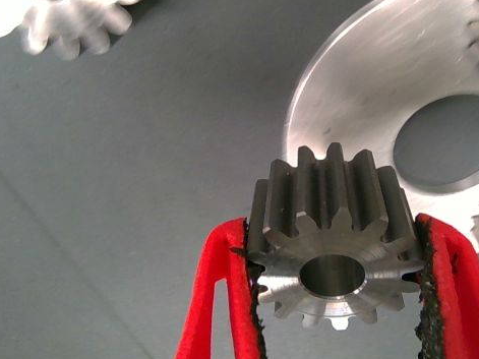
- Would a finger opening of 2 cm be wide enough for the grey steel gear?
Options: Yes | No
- No
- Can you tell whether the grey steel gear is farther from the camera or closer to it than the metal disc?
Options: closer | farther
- closer
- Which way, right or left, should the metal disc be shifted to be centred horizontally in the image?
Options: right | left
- left
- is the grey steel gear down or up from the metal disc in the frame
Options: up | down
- down
